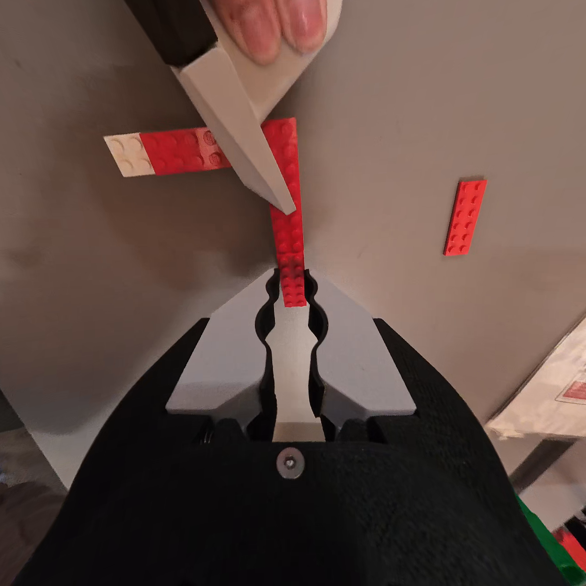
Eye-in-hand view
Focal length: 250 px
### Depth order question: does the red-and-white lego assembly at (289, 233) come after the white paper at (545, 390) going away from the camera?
nope

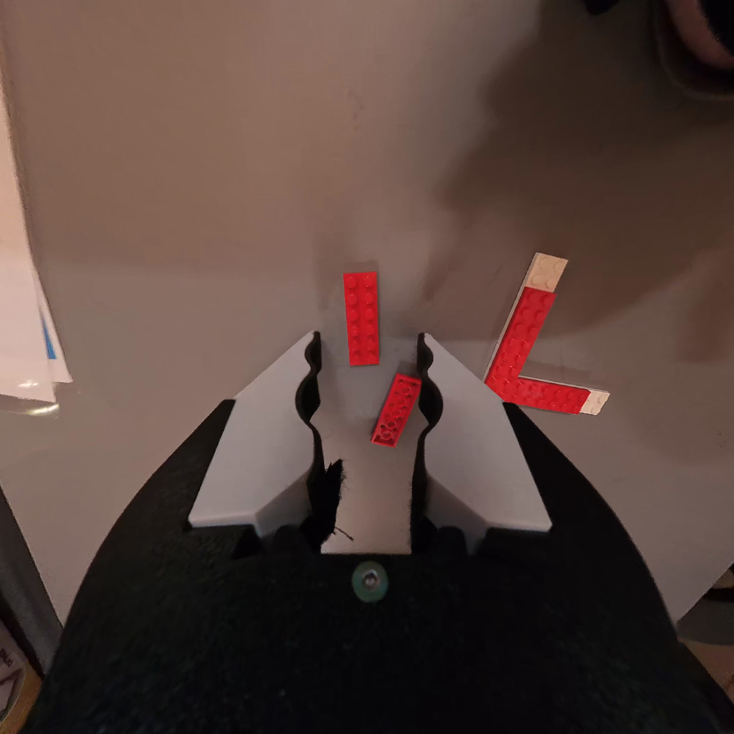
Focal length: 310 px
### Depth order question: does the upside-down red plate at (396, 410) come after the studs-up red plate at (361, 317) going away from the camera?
yep

